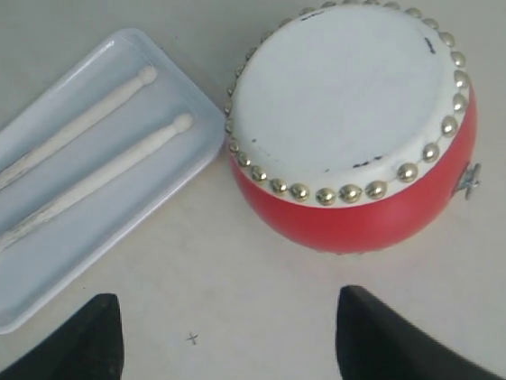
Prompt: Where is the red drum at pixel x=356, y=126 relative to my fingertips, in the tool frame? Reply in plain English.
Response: In the tool frame, the offset from the fingertips to the red drum at pixel x=356, y=126 is 63 mm right, 32 mm up and 107 mm forward.

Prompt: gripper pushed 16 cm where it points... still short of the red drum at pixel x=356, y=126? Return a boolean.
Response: false

